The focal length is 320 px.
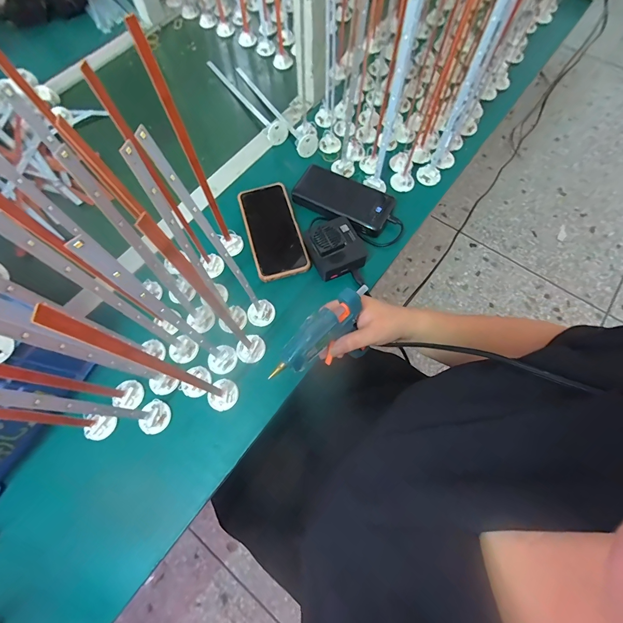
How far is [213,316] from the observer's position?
456 mm

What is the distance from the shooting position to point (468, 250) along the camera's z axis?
1.312 meters

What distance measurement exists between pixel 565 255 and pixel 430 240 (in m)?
0.534

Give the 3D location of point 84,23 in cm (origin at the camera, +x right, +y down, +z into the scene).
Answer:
(-50.8, -64.5, 71.4)

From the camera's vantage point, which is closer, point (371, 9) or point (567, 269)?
point (371, 9)

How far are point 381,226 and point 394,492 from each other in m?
0.378

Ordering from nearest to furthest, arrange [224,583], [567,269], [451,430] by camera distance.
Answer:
[451,430], [224,583], [567,269]

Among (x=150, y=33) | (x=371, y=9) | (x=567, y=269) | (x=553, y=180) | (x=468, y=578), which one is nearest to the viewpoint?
(x=468, y=578)

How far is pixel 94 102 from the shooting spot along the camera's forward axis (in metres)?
0.639

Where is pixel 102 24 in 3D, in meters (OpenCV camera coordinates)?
(-0.454, -0.625, 0.694)

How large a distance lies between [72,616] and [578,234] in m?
1.801

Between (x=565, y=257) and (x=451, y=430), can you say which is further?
(x=565, y=257)

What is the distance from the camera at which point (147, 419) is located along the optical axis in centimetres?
39.2

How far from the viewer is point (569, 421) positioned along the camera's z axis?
20.1 centimetres

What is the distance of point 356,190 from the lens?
51.2 centimetres

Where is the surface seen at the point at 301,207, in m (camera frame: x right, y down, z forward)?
(-0.016, -0.170, 0.519)

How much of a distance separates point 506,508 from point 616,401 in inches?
3.59

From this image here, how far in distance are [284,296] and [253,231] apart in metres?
0.117

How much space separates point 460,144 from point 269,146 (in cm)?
33.7

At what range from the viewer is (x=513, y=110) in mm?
1639

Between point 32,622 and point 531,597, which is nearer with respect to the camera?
point 531,597

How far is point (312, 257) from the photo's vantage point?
1.582 ft

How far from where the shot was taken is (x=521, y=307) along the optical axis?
1.224m
